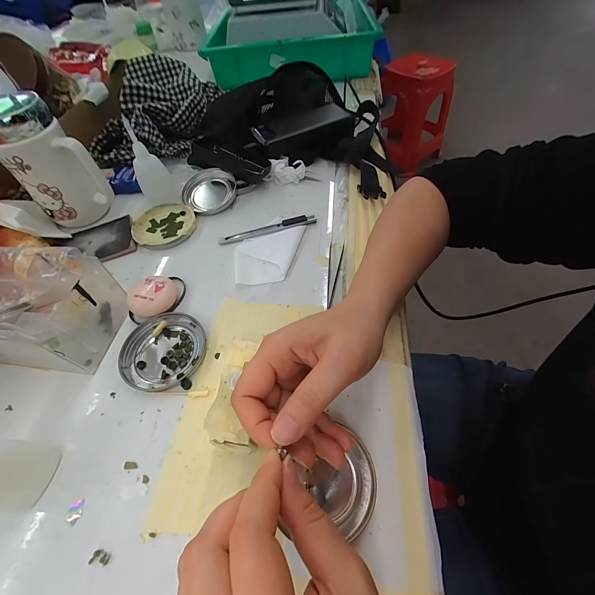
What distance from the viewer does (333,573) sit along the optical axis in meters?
0.12

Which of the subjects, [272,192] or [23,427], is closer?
[23,427]

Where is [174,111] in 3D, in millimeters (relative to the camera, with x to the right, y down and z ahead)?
(-194, -293, 454)

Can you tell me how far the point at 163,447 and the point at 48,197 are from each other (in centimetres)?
33.5

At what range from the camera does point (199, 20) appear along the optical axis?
0.80 meters

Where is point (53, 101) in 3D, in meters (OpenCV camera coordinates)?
(-0.373, -0.299, 0.441)

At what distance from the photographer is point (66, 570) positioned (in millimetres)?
195

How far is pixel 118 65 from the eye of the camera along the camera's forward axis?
50.7cm

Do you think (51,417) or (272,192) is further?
(272,192)

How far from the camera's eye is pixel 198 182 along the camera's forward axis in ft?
1.35

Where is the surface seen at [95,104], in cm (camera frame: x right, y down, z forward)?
(-32.8, -31.3, 46.9)

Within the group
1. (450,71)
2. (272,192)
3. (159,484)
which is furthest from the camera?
(450,71)

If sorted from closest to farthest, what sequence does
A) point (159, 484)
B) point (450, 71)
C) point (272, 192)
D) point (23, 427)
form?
1. point (159, 484)
2. point (23, 427)
3. point (272, 192)
4. point (450, 71)

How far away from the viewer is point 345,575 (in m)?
0.12

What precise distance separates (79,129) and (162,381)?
45.4 centimetres

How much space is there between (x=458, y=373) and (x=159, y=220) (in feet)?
1.57

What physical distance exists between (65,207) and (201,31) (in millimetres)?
752

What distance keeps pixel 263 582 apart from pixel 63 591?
19.0 centimetres

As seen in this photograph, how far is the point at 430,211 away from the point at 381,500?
0.25m

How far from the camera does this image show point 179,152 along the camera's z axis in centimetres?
47.2

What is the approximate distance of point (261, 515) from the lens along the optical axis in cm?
11.8

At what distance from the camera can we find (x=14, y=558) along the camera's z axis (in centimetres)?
20.2
